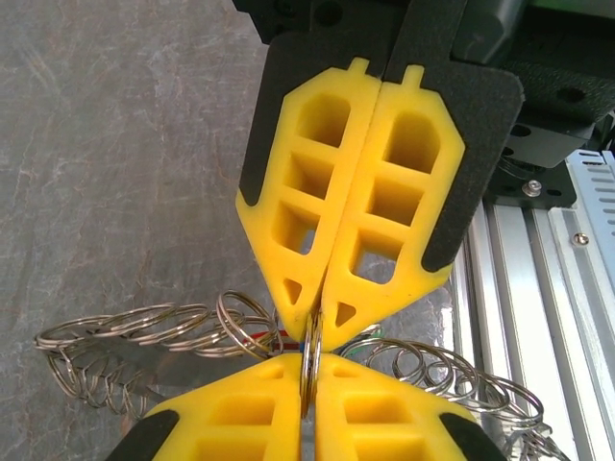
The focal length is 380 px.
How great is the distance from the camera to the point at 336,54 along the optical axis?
0.078 m

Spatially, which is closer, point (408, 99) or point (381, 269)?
point (408, 99)

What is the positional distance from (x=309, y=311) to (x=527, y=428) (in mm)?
195

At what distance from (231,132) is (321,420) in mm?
323

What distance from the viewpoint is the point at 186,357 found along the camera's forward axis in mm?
235

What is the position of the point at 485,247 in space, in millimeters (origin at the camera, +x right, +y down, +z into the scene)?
(137, 12, 282)

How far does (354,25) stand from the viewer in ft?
0.253

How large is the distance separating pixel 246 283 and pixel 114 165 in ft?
0.559

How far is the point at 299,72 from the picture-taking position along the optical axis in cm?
8.1

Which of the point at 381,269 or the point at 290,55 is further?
the point at 381,269

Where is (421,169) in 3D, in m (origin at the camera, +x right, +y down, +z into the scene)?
(0.027, -0.014, 0.087)

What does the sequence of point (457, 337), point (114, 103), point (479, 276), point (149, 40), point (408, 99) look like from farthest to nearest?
point (149, 40)
point (114, 103)
point (479, 276)
point (457, 337)
point (408, 99)

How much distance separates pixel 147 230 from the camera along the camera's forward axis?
0.956ft

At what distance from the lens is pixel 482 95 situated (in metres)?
0.070

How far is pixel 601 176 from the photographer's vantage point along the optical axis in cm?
31.5

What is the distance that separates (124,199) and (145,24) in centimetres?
28.2

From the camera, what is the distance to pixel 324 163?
8.2 cm
